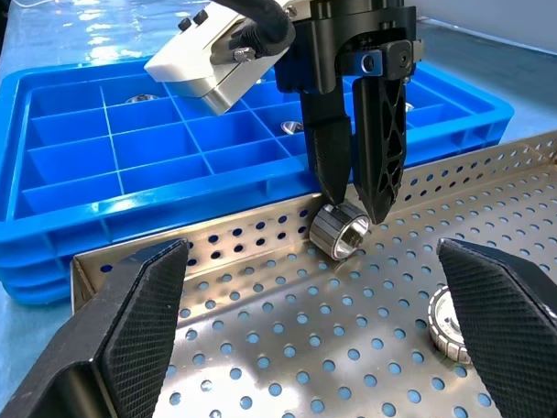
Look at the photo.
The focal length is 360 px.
Can you tell how much farther the camera is from the point at x=434, y=182 than from the point at x=394, y=155?
Answer: 8.0 centimeters
Along the viewing direction, how far away is the point at x=226, y=363?
Answer: 17.1 centimeters
What's the depth to the point at x=250, y=225?
Answer: 20.8 centimeters
Which is nearer in depth, the point at x=154, y=356 or the point at x=319, y=268?
Answer: the point at x=154, y=356
Distance from camera to the point at x=315, y=148: does it exceed 30 centimeters? Write 1 for yes and 0 for no.
Answer: 0
Can you measure the point at x=154, y=356 to the point at x=434, y=182?
Answer: 24.3 centimeters
Tell me the distance between the point at x=394, y=155 and the point at x=319, y=268.
Answer: 7.9 centimeters
